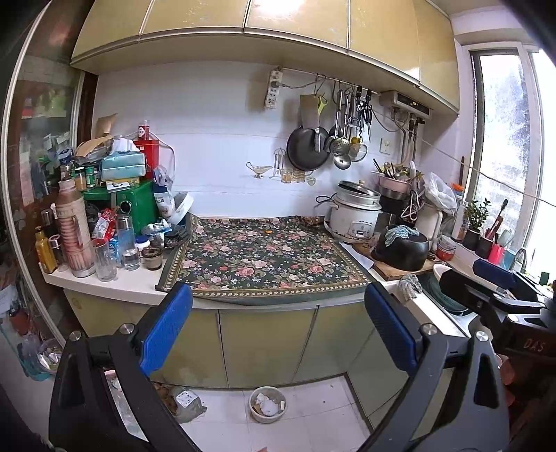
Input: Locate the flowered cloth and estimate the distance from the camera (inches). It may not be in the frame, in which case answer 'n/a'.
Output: [263, 257], 32 in
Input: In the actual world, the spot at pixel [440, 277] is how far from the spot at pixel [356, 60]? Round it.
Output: 35 in
